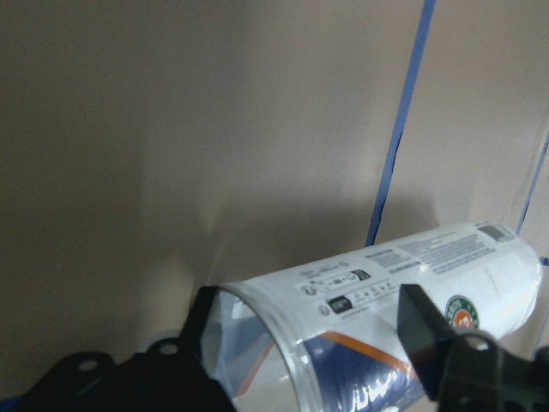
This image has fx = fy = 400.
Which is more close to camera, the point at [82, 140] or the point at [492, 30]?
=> The point at [82, 140].
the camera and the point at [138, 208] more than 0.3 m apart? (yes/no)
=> No.
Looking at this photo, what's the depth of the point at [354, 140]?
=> About 0.215 m.
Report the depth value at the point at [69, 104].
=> About 0.128 m.
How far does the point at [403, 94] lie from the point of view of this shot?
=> About 0.229 m.
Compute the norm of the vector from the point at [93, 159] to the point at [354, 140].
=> About 0.131 m.
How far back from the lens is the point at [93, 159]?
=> About 0.137 m.
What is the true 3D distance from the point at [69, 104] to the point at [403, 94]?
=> About 0.174 m.
